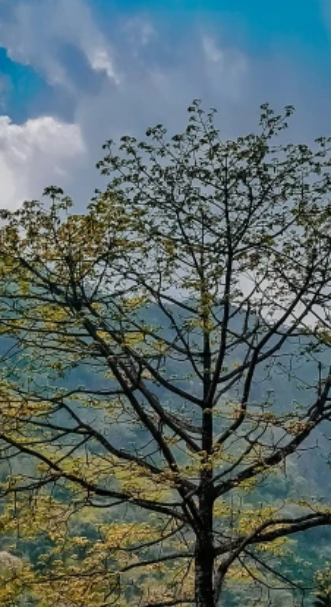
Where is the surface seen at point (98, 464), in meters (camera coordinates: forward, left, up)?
(8.47, 0.66, -1.59)

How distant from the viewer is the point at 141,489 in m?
8.30

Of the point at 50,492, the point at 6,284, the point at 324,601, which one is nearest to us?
the point at 6,284

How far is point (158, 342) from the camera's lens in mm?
8290

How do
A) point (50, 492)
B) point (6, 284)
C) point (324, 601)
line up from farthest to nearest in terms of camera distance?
1. point (324, 601)
2. point (50, 492)
3. point (6, 284)

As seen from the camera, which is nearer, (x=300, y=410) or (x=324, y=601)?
(x=300, y=410)

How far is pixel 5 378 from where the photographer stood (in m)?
7.87

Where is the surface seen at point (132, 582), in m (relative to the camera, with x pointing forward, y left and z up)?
(8.23, 0.32, -2.70)

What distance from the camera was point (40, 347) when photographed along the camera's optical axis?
7915 mm

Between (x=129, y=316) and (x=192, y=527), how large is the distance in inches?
85.6

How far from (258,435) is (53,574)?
7.73 feet

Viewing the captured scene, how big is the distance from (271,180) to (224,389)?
2.19 meters

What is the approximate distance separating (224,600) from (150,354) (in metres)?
59.2

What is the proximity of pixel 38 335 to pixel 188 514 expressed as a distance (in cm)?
224

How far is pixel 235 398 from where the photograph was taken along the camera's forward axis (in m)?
9.44

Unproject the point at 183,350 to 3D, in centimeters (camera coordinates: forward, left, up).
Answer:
(875, -19, -48)

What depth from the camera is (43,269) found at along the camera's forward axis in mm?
7812

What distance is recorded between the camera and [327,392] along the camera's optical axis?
833 centimetres

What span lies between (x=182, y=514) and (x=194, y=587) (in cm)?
166

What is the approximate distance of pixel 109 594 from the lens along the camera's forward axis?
8.42 meters

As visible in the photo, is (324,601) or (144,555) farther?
(324,601)

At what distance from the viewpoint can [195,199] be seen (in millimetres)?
8715
